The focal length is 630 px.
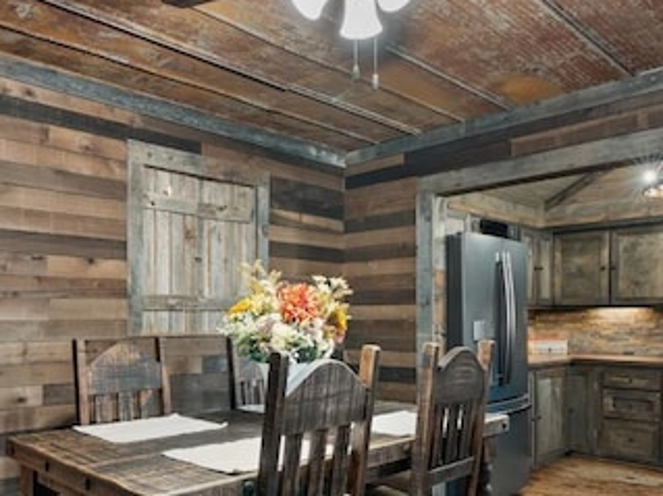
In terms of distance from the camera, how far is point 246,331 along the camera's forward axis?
251 cm

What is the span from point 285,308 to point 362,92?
151 cm

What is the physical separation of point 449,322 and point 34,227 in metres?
2.59

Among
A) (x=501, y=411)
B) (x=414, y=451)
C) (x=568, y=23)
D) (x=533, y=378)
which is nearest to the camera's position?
(x=414, y=451)

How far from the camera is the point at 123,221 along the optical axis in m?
3.34

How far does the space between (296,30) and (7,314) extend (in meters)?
1.82

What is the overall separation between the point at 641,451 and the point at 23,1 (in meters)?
5.56

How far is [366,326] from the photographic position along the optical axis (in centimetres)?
445

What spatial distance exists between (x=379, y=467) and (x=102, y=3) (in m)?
2.07

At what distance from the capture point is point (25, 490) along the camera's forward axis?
212 cm

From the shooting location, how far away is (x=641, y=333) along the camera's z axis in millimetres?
6136

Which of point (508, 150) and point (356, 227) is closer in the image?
point (508, 150)

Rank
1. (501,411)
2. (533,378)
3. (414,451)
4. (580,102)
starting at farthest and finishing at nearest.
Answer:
(533,378)
(501,411)
(580,102)
(414,451)

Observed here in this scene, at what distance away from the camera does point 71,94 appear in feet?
10.4

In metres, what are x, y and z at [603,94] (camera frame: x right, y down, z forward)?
(1.39, -0.77, 3.50)

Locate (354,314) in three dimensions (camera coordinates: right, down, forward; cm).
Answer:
(15, 49, 454)

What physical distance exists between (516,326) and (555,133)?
1.46m

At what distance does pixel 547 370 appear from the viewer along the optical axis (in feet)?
18.2

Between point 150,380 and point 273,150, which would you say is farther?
point 273,150

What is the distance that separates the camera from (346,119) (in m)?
3.96

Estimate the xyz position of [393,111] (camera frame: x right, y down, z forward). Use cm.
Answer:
(35, -78, 381)

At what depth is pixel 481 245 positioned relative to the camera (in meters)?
4.30

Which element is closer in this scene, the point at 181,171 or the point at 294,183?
the point at 181,171
